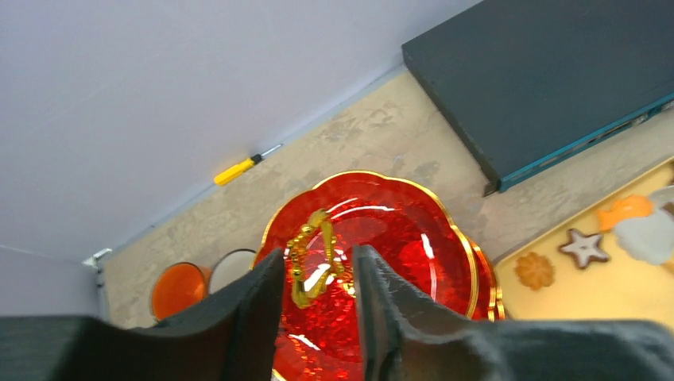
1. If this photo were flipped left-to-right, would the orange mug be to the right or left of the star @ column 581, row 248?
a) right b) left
a)
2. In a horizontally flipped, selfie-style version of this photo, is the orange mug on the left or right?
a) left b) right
b)
